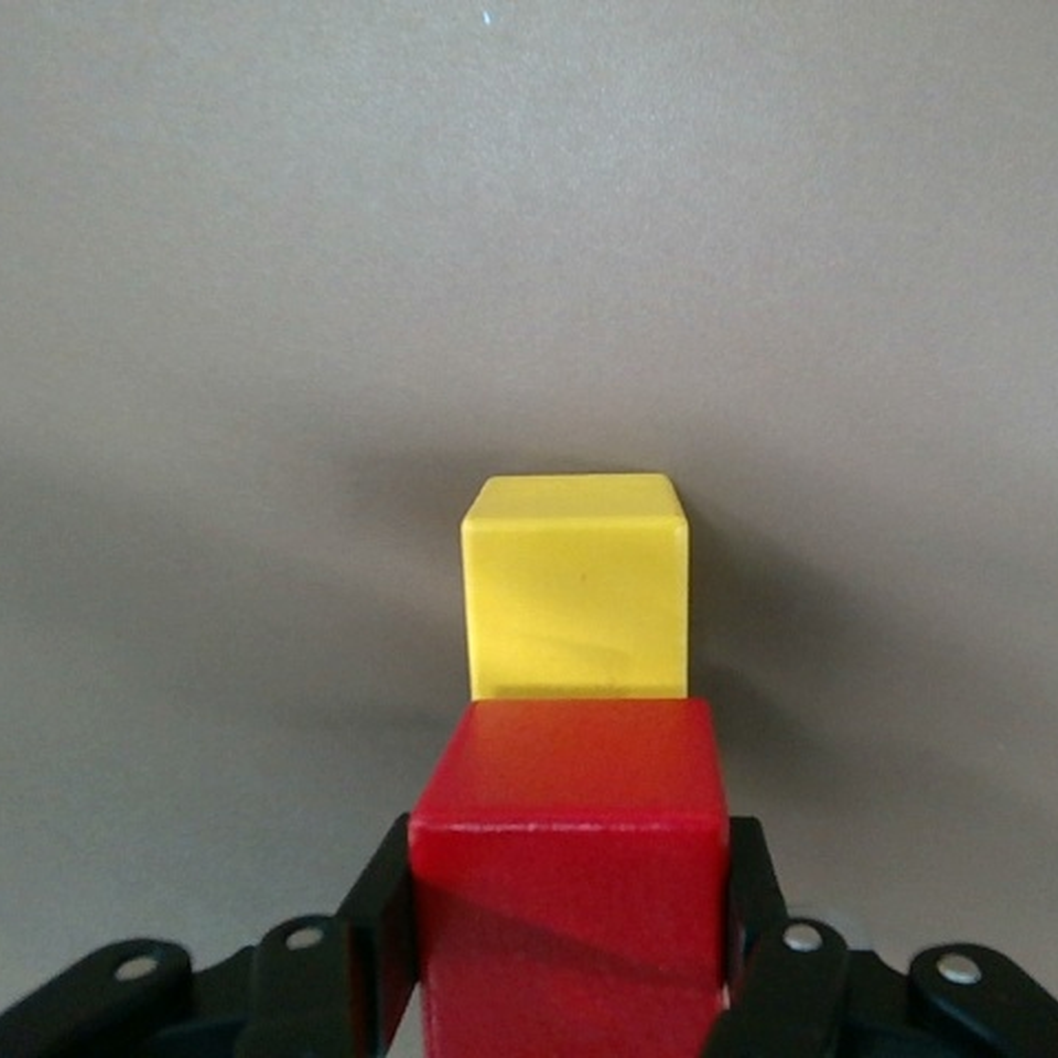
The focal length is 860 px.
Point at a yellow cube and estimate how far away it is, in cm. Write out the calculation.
Position in the image: (574, 591)
Endpoints: (464, 587), (689, 585)
Span in the image = sqrt((689 - 464)^2 + (587 - 585)^2) = 225 px
Actual span ≈ 4.7 cm
Distance = focal length * actual span / span in the image = 860 * 4.7 / 225 = 18.0 cm
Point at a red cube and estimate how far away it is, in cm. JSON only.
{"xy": [569, 882], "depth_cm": 13.4}
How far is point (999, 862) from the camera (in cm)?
26.7
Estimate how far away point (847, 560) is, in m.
0.237
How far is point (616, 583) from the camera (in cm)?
17.9
